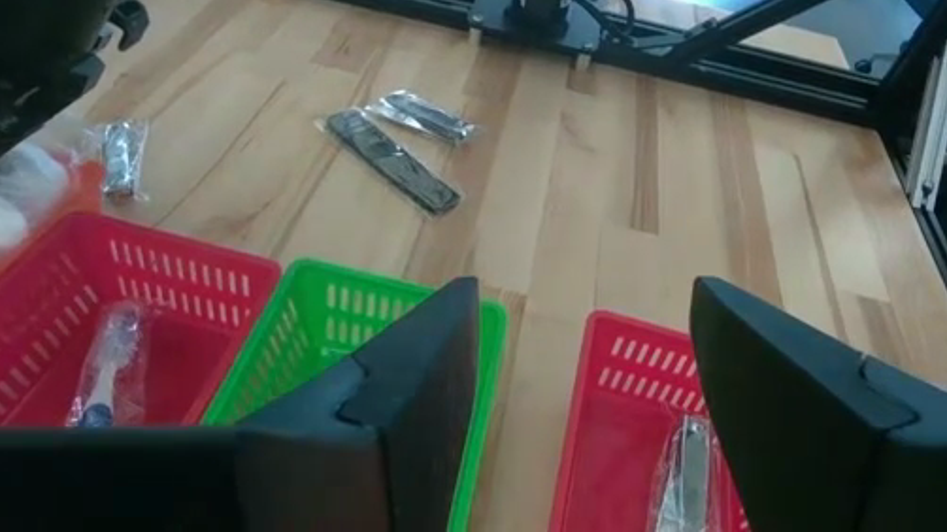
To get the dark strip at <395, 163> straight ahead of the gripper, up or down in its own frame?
down

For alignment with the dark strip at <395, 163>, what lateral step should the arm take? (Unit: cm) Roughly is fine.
12 centimeters left

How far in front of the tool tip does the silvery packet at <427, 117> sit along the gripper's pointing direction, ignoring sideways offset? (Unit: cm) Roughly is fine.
39 centimeters

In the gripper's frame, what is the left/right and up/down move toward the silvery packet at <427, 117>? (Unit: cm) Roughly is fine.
10 centimeters left and 5 centimeters down

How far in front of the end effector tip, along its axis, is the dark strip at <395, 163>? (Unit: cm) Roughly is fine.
33 centimeters

